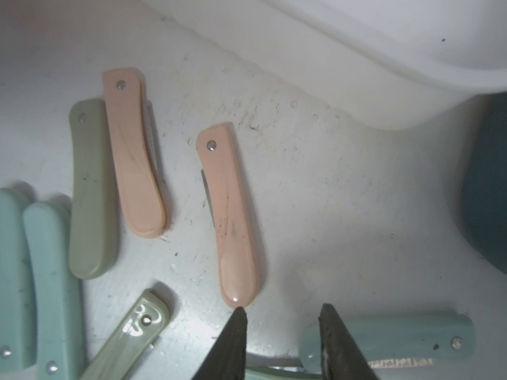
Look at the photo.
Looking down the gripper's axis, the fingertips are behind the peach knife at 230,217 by 5 centimetres.
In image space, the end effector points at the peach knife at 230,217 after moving up.
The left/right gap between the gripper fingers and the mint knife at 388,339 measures 7 centimetres right.
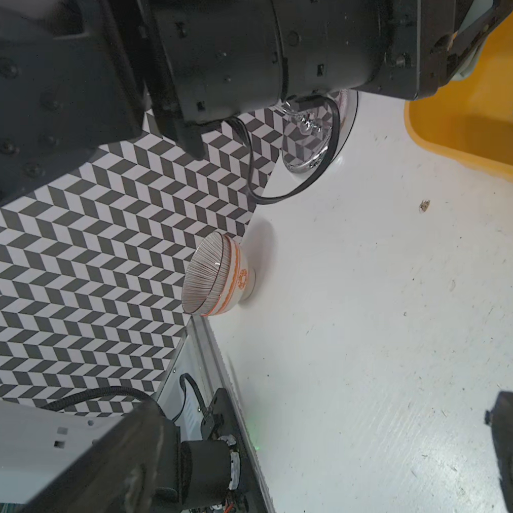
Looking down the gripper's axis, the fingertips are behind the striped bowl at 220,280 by 30 centimetres.
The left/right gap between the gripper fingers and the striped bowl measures 11 centimetres left.
